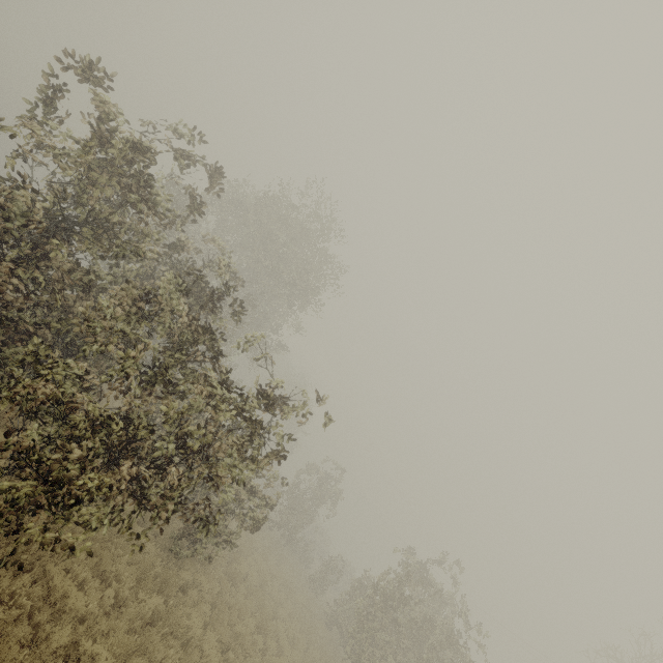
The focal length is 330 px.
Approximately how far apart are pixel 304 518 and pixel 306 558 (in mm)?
5282

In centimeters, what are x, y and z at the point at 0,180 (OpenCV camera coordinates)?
(-695, -317, 696)

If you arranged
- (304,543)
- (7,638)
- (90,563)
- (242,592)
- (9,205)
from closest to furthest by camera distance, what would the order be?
(7,638)
(9,205)
(90,563)
(242,592)
(304,543)

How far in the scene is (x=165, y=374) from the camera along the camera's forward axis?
5.91 metres

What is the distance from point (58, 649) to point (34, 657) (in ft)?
0.95

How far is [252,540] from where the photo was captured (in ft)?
63.3

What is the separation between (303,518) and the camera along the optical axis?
82.5ft

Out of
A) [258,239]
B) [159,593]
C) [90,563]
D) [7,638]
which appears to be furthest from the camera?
[258,239]

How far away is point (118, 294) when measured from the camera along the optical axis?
20.4 feet

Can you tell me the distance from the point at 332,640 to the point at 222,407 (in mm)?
20557

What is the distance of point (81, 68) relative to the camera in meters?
6.32

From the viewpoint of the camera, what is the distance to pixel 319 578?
23734 millimetres

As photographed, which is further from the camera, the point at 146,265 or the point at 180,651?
the point at 146,265

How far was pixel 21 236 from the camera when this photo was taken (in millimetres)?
6691

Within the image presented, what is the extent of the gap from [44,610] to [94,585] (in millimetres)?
1336

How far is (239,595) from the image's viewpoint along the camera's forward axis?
12.5 metres

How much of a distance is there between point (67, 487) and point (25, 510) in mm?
668

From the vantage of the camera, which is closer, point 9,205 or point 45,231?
point 9,205

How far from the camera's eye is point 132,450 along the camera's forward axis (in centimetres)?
592

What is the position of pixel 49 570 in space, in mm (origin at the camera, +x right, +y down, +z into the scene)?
(-5119, 4330, 6012)

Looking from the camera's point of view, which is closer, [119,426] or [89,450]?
[119,426]

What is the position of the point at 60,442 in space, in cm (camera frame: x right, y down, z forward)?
(-397, 163, 486)
